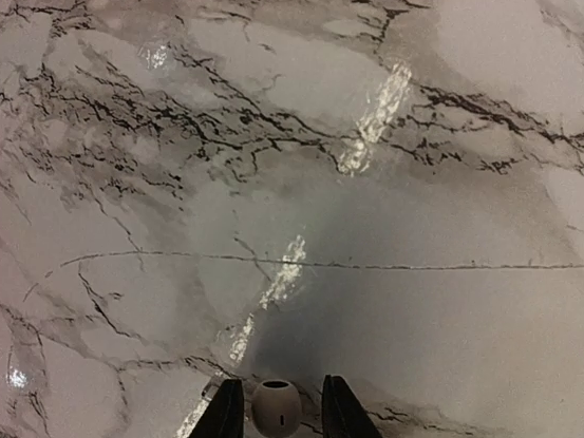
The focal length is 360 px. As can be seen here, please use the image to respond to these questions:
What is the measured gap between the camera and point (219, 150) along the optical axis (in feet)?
0.34

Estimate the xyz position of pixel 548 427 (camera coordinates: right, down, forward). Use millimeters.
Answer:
(92, 75, 93)

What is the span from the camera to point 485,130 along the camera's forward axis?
94 millimetres

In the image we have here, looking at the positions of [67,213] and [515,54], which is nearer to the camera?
[515,54]

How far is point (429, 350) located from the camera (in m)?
0.10

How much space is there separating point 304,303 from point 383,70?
71 mm

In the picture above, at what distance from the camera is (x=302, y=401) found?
0.340 ft

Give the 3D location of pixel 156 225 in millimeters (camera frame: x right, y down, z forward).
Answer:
(-42, 2, 107)

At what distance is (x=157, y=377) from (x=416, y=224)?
96mm

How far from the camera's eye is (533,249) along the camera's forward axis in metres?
0.09

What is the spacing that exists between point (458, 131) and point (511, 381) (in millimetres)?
81

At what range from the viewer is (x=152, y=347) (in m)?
0.11

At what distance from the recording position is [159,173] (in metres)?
0.11

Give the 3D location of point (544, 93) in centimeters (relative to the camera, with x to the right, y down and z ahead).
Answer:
(8.0, -3.9, 9.1)

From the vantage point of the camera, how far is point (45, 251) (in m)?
0.11

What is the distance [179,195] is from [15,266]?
8.3 centimetres

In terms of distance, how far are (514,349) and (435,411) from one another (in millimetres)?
31

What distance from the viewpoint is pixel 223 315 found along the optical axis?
0.346ft

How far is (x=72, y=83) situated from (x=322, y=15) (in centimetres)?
9.2
